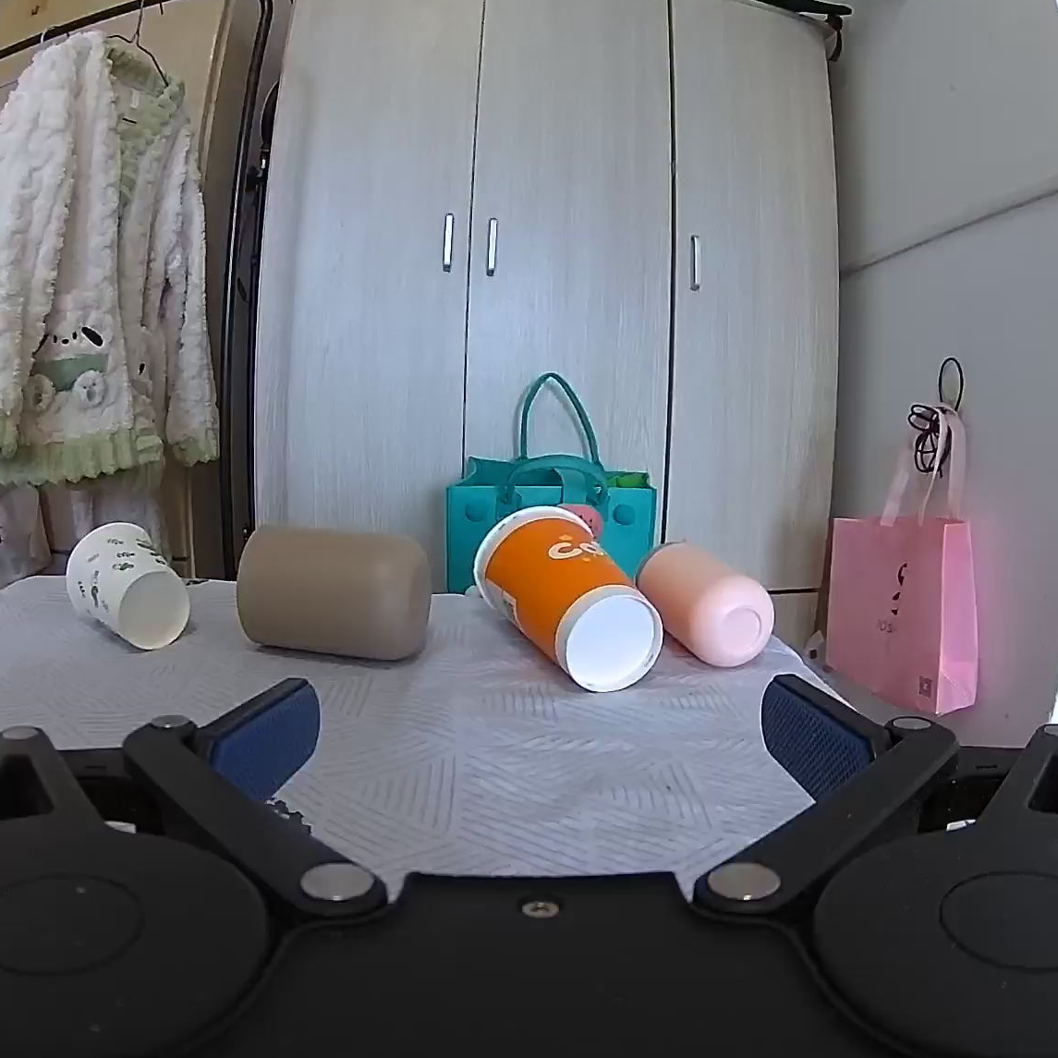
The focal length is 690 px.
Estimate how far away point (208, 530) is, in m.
1.249
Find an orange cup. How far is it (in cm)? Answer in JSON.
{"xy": [541, 569], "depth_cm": 40.8}
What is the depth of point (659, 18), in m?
1.027
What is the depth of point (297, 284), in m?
1.029
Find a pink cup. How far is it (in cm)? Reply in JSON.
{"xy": [716, 611], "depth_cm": 39.8}
